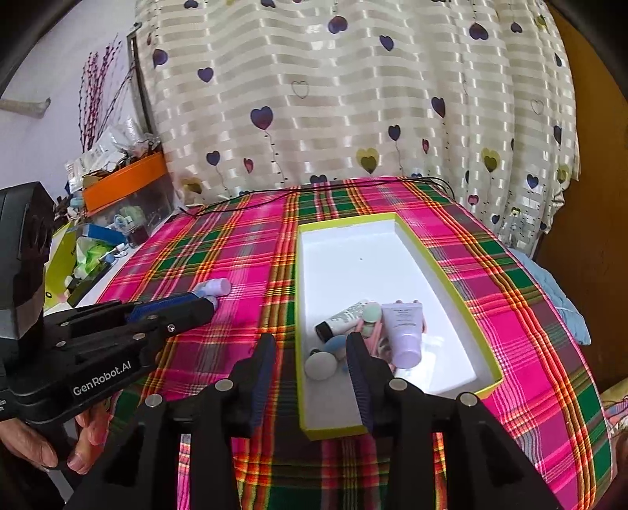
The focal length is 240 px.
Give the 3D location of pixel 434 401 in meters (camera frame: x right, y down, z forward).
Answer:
(0.044, 0.045, 0.070)

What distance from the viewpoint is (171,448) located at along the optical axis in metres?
0.05

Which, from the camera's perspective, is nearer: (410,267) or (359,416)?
(359,416)

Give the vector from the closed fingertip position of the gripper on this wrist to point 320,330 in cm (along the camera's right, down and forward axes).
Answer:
(0.7, 1.4, 8.7)

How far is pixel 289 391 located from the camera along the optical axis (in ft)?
0.62

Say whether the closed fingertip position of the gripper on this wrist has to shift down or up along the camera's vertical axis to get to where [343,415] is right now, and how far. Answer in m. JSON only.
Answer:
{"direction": "down", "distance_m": 0.071}

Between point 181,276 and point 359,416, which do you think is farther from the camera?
point 181,276

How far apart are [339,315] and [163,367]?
0.20 m

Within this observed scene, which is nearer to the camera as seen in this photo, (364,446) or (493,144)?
(364,446)

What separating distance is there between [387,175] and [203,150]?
529mm

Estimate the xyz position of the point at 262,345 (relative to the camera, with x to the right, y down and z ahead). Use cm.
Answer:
(-2.3, 3.2, 10.6)

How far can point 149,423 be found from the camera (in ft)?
0.17

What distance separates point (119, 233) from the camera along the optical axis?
53.4cm

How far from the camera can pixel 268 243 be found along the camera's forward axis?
391mm

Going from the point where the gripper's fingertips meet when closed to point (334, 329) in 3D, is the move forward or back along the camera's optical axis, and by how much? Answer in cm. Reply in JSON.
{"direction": "forward", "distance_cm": 8.3}

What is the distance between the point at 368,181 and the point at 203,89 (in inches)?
21.02

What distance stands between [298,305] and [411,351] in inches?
4.42

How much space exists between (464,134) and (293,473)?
761 mm

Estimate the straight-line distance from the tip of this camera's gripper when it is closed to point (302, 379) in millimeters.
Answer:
54

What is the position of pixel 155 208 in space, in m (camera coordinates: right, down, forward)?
(-0.486, -0.209, 0.617)

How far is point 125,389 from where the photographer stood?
0.646ft

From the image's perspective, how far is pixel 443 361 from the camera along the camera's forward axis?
0.595ft

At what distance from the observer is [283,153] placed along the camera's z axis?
58.7cm

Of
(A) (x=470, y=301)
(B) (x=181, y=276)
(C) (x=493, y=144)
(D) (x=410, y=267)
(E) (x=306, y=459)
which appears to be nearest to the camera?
(E) (x=306, y=459)

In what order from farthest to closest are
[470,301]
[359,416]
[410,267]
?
1. [410,267]
2. [470,301]
3. [359,416]

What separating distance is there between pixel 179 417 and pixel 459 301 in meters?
0.23

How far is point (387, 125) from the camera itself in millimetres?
525
